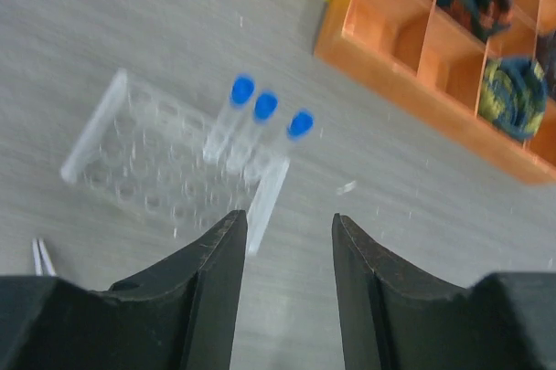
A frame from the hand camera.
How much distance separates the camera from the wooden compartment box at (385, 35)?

15.0 inches

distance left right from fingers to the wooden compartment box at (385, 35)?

right 3.9 inches

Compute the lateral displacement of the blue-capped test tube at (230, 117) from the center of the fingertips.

left 1.9 inches

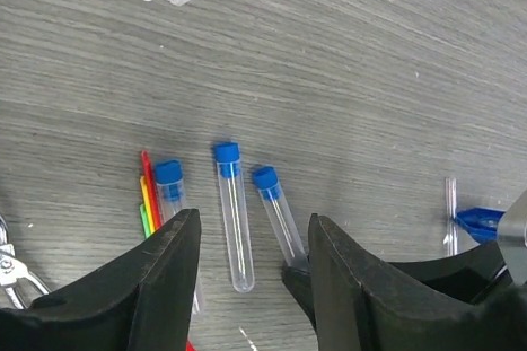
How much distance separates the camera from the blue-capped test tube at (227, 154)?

9.0 inches

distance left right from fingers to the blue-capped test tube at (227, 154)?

left 0.6 inches

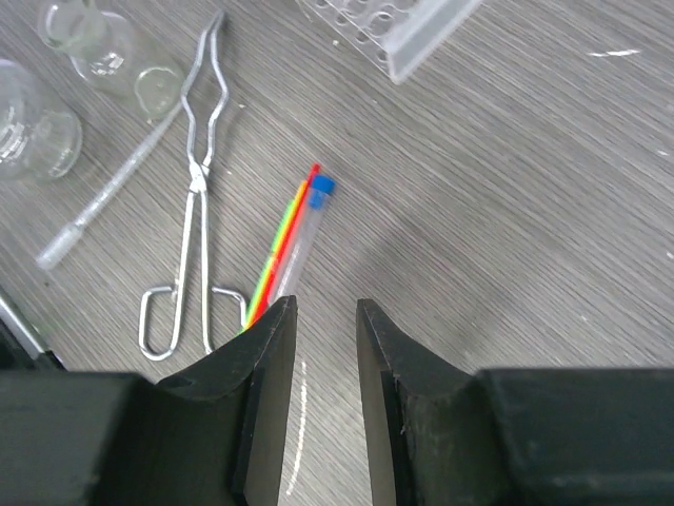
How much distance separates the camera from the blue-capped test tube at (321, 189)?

9.6 inches

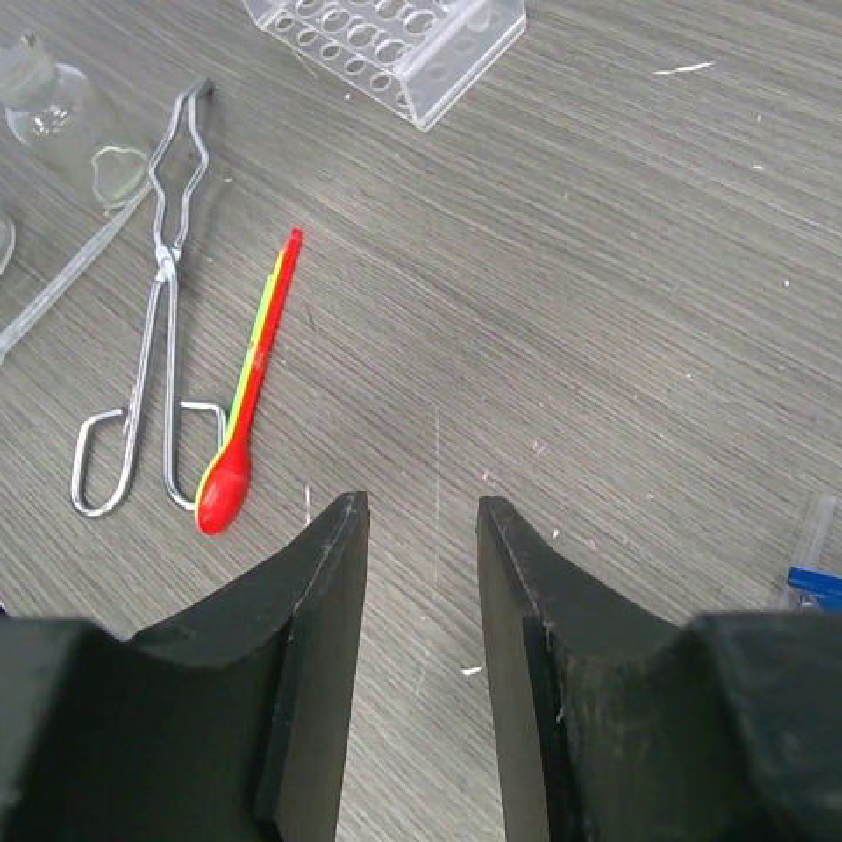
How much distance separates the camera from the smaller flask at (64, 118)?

12.2 inches

